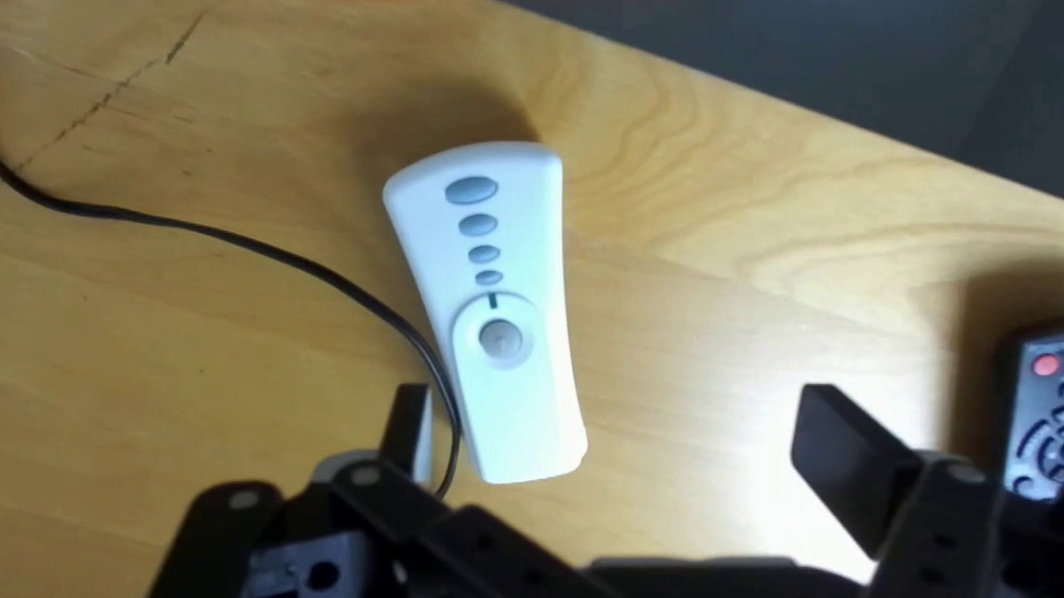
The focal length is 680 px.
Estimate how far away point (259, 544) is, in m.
0.097
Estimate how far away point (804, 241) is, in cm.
25.8
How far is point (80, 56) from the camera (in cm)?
23.8
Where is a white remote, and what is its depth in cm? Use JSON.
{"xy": [472, 201], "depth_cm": 22.2}
